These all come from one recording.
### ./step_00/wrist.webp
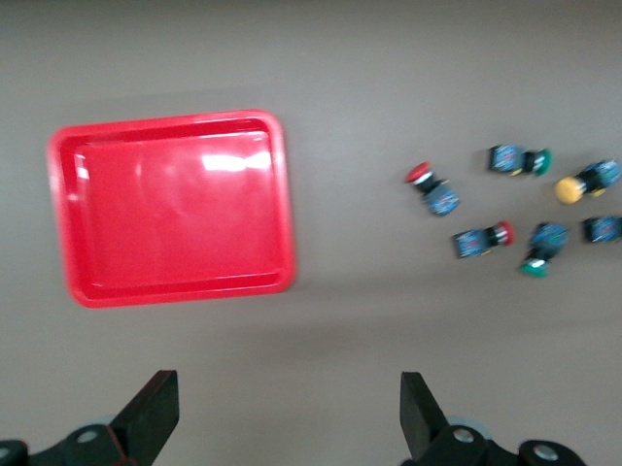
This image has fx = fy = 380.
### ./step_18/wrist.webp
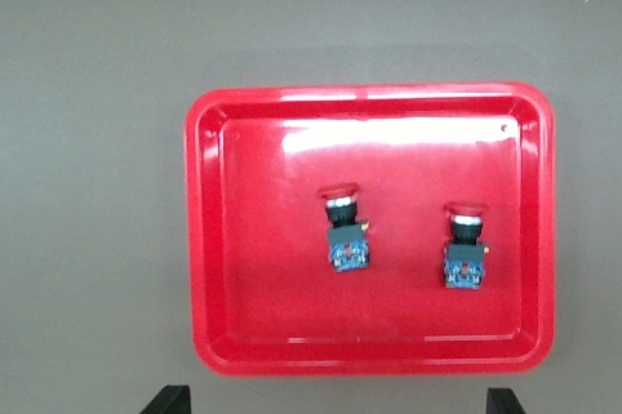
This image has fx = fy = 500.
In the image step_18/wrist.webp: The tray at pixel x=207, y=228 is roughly 331 mm across.
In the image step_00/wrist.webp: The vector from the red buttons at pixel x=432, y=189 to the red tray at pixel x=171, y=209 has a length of 386 mm.
